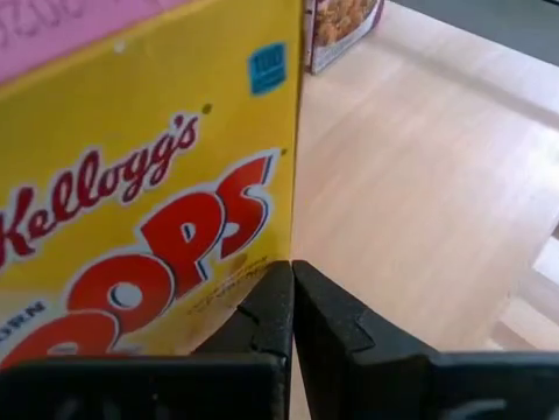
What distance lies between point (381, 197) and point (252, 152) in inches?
4.50

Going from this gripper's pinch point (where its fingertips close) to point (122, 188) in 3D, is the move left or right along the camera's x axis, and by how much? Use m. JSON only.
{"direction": "left", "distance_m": 0.028}

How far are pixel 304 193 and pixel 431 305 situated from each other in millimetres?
71

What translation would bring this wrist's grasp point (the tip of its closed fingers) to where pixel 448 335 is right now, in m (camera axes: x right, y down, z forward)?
(0.059, 0.028, 0.033)

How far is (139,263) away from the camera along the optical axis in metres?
0.066

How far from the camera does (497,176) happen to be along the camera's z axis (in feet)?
0.603

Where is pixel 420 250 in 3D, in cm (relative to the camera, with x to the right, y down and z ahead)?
(5.9, 1.7, 16.2)

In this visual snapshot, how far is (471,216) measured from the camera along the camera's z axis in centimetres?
17.1

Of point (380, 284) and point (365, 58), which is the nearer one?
point (380, 284)

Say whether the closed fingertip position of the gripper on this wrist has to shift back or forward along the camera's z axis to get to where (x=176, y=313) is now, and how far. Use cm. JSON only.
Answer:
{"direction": "back", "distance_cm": 2.9}

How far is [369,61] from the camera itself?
0.755 ft

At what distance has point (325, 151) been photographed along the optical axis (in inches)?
7.54

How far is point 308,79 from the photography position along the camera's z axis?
0.724 feet

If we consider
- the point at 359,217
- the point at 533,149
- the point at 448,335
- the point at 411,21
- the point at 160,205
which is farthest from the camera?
the point at 411,21

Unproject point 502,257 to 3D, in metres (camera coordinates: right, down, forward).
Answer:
(0.091, 0.019, 0.160)

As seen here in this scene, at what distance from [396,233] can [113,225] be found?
13.2 cm

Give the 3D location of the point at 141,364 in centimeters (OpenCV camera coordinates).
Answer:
(-1.3, 1.4, 3.4)

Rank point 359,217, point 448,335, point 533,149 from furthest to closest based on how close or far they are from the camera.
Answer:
point 533,149, point 359,217, point 448,335

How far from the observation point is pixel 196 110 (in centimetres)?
6.0

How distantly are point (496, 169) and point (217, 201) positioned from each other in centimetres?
16.2

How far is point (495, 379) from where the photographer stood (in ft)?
0.115

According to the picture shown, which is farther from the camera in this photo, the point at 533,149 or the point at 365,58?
the point at 365,58

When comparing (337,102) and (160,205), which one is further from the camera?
(337,102)

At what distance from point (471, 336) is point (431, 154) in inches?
3.48

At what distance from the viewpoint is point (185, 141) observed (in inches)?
2.42

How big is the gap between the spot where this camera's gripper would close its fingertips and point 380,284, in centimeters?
5.8
